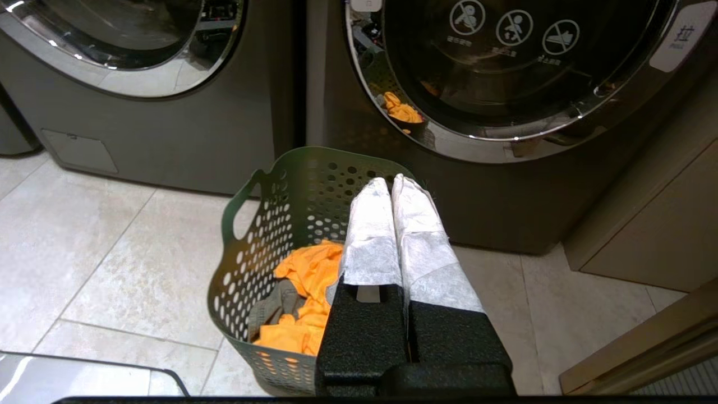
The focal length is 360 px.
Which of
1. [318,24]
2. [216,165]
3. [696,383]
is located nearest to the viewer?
[696,383]

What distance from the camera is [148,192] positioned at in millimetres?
1033

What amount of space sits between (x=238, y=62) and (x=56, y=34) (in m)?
0.368

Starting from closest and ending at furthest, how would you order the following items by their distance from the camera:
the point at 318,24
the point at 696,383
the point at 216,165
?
the point at 696,383
the point at 318,24
the point at 216,165

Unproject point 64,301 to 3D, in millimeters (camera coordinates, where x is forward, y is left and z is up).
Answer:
(794, 656, -233)

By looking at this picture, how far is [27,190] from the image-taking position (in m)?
0.993

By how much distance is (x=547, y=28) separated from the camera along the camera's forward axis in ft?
1.956

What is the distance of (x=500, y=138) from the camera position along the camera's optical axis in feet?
2.378

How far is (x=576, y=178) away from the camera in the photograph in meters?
0.802

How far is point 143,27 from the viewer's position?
0.718 metres

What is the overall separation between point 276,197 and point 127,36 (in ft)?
1.465

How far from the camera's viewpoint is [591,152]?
0.751m

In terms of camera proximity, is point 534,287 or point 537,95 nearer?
point 537,95

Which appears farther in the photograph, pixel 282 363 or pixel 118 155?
pixel 118 155

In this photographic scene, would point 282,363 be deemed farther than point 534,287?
No

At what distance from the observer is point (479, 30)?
0.613 meters

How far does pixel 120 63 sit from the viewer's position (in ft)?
2.514

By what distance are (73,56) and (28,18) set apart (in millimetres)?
89

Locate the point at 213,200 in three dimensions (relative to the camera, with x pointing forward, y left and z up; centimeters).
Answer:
(103.7, 42.0, -0.9)

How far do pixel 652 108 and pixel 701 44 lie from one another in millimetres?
117

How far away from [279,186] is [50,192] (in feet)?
2.450

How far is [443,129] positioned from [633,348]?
0.510m

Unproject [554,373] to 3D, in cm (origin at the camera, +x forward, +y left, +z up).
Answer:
(80.0, -43.3, -39.5)
